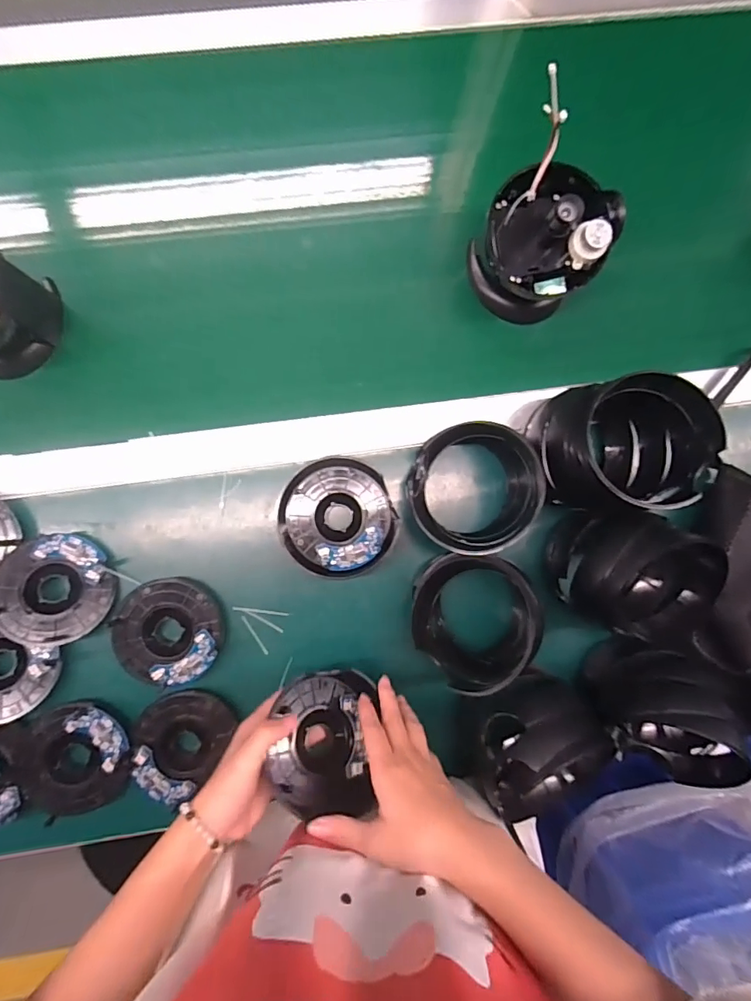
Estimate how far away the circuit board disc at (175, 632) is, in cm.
46.1
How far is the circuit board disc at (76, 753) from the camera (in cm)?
44.7
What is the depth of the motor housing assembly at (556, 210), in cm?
45.5
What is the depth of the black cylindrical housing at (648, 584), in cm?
44.5
